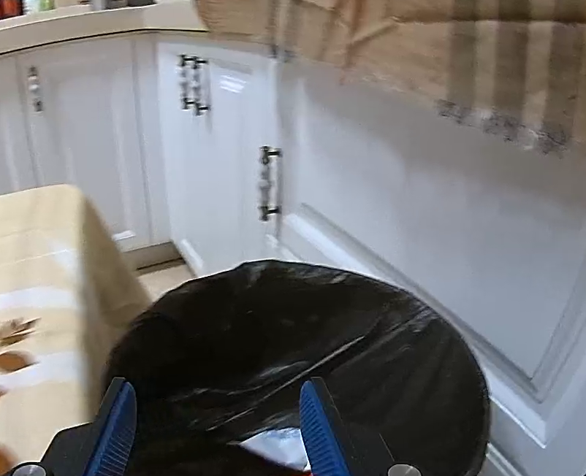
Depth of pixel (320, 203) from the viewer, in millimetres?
Approximately 597 mm

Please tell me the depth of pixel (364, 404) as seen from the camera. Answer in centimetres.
Approximately 36.3 cm

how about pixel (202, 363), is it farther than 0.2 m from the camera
Yes

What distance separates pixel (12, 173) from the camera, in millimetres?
Approximately 982 mm

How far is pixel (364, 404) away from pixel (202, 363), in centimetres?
Approximately 14.9 cm

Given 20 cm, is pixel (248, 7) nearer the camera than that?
No

